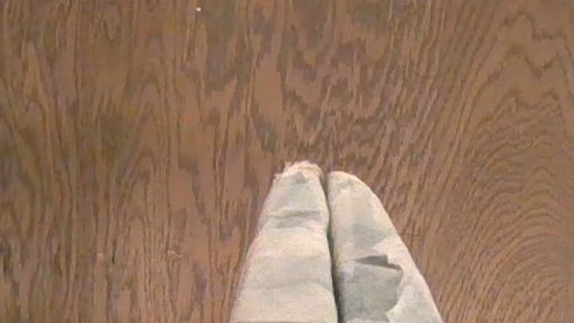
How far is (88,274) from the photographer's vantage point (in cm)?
58.3

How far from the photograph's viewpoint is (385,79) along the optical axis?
2.001 ft

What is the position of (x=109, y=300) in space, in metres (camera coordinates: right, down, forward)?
(-0.158, 0.124, 0.582)

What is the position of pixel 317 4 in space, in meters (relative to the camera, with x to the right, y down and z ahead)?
(0.027, -0.137, 0.610)

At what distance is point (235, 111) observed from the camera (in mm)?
601

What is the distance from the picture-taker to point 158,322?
58.4 centimetres

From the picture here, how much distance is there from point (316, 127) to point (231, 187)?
0.093 m

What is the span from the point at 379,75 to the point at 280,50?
0.091 metres

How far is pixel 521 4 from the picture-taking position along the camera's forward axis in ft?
2.033

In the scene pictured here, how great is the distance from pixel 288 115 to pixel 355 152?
6.8 centimetres

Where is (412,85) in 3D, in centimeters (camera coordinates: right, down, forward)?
(11.2, -6.6, 61.1)

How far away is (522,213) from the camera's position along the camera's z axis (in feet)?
2.009

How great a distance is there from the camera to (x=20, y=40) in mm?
592

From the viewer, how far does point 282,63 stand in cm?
60.6

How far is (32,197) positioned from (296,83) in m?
0.255

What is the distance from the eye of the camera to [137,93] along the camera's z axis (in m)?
0.596

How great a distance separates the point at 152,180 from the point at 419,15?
0.278m

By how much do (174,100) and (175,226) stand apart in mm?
111
